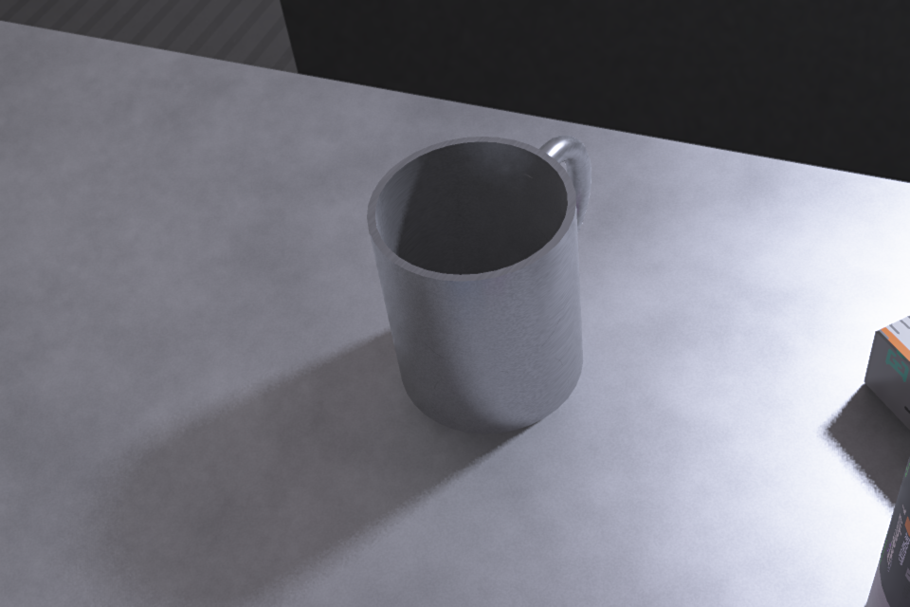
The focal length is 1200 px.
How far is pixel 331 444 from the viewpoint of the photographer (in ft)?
1.533

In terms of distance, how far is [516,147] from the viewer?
0.443 meters

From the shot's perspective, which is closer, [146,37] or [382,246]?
[382,246]

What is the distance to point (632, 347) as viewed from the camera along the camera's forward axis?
0.484 meters

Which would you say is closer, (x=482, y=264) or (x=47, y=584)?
(x=47, y=584)

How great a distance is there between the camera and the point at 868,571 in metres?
0.407

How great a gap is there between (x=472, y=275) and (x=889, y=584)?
0.525 feet

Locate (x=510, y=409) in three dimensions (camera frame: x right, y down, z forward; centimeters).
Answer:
(2.1, 4.0, 45.2)

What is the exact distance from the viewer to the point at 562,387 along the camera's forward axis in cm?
46.2

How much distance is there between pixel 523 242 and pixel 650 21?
472 millimetres

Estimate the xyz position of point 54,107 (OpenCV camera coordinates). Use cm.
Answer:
(-21.2, -10.4, 63.6)

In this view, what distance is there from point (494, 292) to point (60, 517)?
0.630 feet

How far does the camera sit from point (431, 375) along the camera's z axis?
0.446 meters

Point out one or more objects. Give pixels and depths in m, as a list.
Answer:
- mug [492, 321]: 0.415 m

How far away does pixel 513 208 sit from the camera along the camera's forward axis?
46.8cm

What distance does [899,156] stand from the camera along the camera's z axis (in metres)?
0.897

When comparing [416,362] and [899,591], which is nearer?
[899,591]

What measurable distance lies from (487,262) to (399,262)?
9.2 centimetres
